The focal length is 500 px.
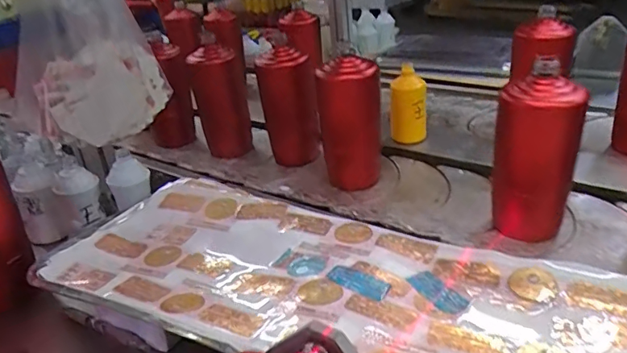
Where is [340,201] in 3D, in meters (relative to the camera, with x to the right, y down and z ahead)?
(0.036, 0.033, 0.663)

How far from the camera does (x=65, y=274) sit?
1.674ft

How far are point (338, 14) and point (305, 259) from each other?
822 mm

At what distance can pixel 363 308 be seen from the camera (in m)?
0.429

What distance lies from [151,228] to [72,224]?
0.415 feet

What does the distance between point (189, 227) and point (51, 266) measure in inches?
5.87

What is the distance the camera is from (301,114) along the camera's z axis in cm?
72.3

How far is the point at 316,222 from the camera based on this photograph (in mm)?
558

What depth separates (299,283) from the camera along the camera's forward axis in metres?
0.466

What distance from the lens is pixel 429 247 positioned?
50.9 centimetres

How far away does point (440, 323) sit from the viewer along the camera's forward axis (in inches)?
16.29

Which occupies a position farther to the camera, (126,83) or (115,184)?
(115,184)

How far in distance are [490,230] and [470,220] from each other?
27 mm

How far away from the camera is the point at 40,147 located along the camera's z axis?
2.276 feet

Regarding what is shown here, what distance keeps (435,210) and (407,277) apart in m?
0.185

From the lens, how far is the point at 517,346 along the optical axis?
386 millimetres

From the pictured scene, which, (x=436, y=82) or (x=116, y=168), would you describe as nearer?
(x=116, y=168)

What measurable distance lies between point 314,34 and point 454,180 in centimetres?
45.6

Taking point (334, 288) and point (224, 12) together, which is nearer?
point (334, 288)

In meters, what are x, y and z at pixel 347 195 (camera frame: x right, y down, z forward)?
(0.047, 0.026, 0.679)

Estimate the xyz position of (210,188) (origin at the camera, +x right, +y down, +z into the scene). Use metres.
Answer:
(-0.133, 0.016, 0.644)

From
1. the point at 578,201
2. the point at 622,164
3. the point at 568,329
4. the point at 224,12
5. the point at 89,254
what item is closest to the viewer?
the point at 568,329

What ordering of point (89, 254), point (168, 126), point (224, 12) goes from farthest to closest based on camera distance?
point (224, 12) → point (168, 126) → point (89, 254)
